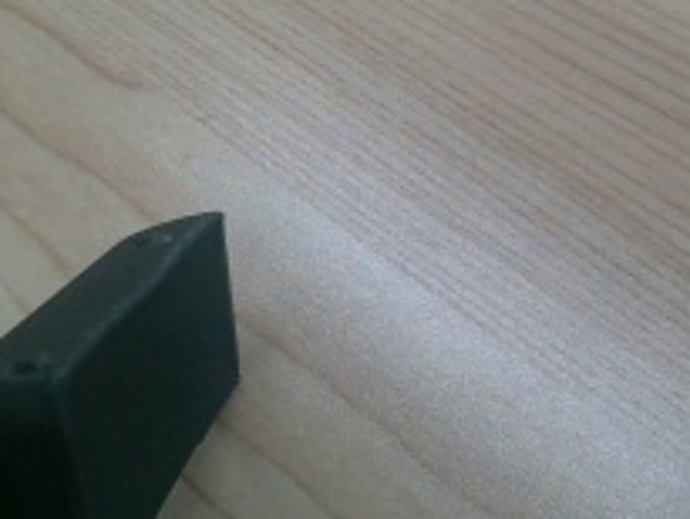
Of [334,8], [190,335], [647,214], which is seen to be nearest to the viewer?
[190,335]

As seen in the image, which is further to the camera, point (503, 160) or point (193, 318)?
point (503, 160)

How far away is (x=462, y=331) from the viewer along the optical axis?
10.2 centimetres

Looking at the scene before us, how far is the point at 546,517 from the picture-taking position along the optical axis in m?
0.09

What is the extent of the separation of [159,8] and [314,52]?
3.1 cm

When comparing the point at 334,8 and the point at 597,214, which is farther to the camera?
the point at 334,8

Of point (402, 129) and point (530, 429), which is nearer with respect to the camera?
point (530, 429)

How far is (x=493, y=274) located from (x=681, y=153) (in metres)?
0.04

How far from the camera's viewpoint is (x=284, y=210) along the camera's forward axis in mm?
115

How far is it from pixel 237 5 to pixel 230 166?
3.4 cm

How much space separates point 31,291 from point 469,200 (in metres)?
0.07

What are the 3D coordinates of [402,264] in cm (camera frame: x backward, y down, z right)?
(-10.8, 0.1, 0.9)

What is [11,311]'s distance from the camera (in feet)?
0.38

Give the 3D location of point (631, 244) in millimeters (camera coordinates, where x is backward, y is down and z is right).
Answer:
(-103, -2, 42)

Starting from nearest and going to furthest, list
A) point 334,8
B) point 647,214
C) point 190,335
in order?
point 190,335, point 647,214, point 334,8

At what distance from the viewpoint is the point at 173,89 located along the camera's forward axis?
0.13 meters

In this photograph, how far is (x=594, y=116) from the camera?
113 millimetres

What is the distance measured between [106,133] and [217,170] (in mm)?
21

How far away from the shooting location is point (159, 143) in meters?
0.12

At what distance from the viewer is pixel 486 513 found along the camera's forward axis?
92 millimetres

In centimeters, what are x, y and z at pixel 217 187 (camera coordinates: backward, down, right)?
(-11.9, -1.2, -1.9)

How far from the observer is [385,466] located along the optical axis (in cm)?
9.7

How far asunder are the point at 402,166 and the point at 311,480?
4.8 cm
